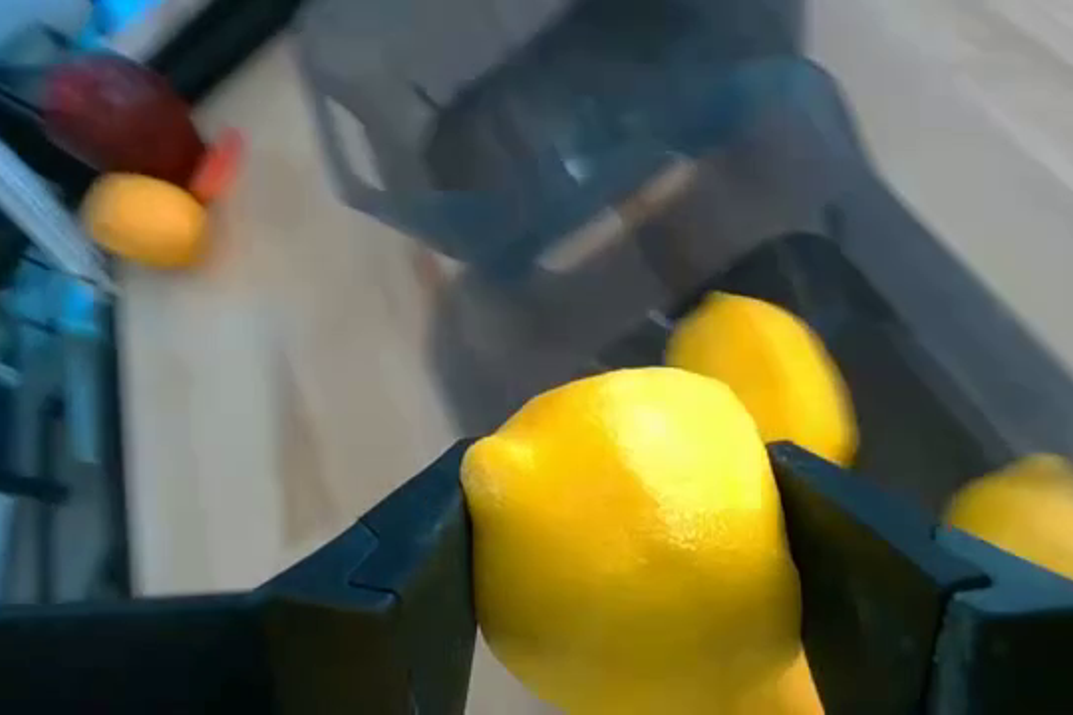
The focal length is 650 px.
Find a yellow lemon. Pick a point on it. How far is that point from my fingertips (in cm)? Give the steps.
Where the fingertips would meet: pixel (645, 469), depth ≈ 10.9 cm
Yellow lemon: pixel (628, 527), depth ≈ 8.3 cm
Forward = object depth − fingertip depth = 8.3 − 10.9 = -2.6 cm
Right of the fingertips ≈ -0.5 cm
Down from the fingertips ≈ 0.3 cm
Distance = √(forward² + right² + down²) = √((-2.6)² + (-0.5)² + 0.3²) = 2.7 cm
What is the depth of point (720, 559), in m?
0.083
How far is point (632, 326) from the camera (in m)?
0.262
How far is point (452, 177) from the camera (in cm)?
32.6
